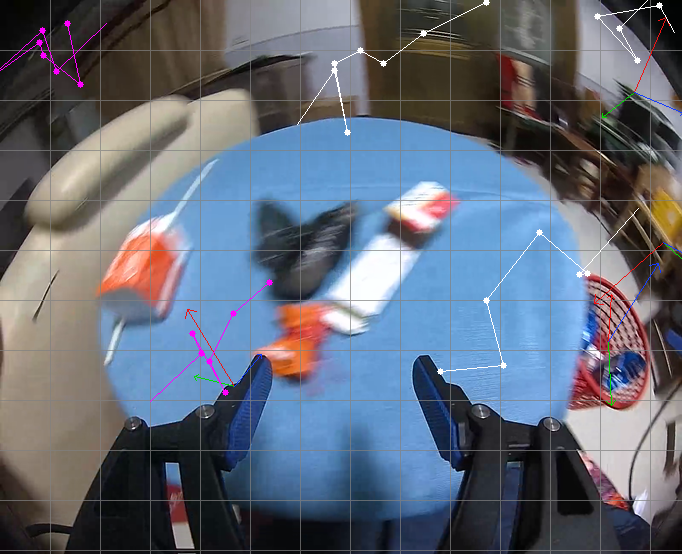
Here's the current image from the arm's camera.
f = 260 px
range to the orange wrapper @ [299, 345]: 21.4 cm
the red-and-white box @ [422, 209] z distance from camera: 26.6 cm
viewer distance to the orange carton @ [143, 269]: 23.6 cm
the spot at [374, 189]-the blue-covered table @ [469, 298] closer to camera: the blue-covered table @ [469, 298]
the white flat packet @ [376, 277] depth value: 25.5 cm
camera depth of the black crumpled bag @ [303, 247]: 25.1 cm
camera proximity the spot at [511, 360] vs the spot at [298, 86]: the spot at [511, 360]
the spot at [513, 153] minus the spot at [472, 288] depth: 155.2 cm
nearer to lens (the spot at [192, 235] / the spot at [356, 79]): the spot at [192, 235]
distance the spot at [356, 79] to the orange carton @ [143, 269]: 262.0 cm
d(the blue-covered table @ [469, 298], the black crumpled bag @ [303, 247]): 17.7 cm
